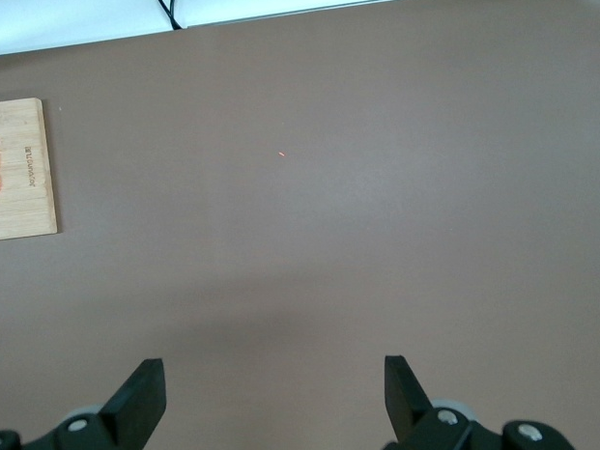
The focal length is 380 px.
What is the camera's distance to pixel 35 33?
2.162 feet

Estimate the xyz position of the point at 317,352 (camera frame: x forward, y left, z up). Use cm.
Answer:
(64.7, -3.0, -22.2)

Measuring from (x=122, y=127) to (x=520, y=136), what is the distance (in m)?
0.690

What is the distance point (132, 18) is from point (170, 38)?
0.244 ft

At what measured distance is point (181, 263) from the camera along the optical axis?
655 mm

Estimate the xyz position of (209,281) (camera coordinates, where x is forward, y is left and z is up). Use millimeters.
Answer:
(654, 159, -99)

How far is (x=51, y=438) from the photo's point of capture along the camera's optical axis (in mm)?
100

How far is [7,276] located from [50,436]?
730 millimetres

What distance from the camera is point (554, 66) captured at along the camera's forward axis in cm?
62.9

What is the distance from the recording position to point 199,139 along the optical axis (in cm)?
65.3

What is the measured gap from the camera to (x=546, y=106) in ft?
2.067

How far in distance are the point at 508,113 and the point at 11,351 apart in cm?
97.2

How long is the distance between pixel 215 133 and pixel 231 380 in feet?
1.424

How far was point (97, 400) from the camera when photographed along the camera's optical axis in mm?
662

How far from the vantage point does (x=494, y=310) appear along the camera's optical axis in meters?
0.635

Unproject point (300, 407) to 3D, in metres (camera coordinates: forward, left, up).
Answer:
(0.648, 0.000, -0.320)

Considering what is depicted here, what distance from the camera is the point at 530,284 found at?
63.3 cm

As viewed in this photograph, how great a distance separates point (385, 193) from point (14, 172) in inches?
25.40
